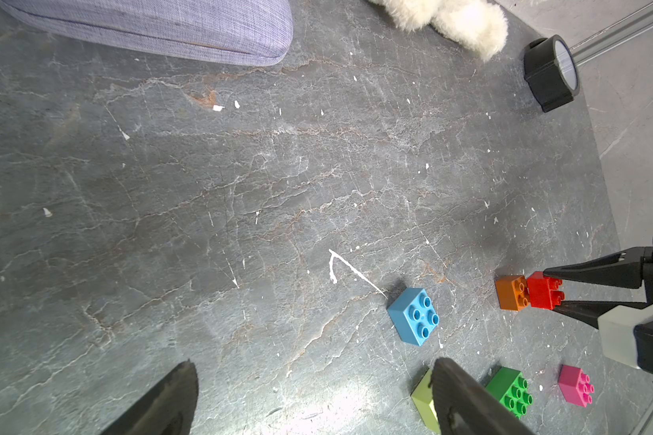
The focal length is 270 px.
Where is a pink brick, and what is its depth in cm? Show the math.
Position in the image: (574, 384)
Edge pixels: (558, 381), (593, 390)
Size in the image = sqrt((593 - 558)**2 + (390 - 381)**2) = 36 px
True size ~ 4.6 cm
Distance = focal length * true size / size in the image = 270 * 4.6 / 36 = 34.5 cm
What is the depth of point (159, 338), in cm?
14.7
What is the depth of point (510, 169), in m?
0.380
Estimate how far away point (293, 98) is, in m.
0.214
